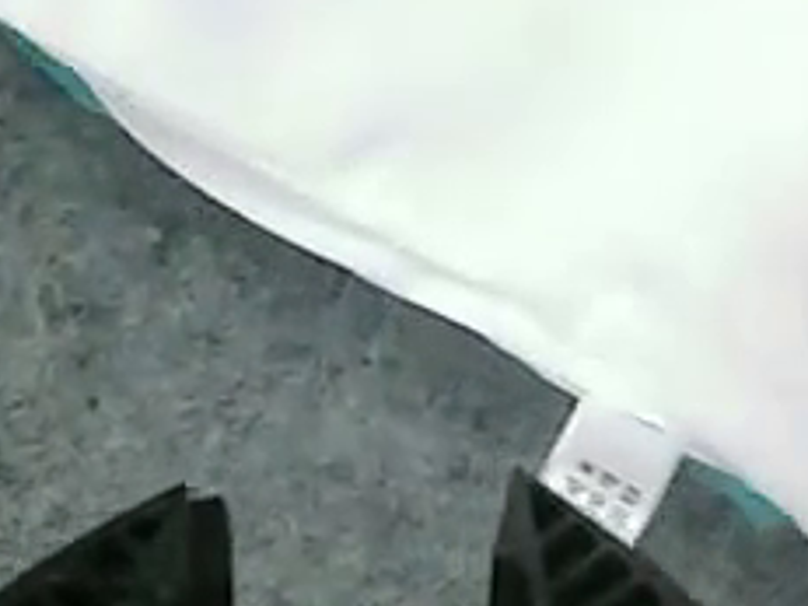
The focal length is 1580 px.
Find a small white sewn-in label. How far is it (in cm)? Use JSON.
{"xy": [613, 460], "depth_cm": 19.9}
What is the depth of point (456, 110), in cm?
18.7
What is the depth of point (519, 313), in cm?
19.6
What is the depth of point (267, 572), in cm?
25.9
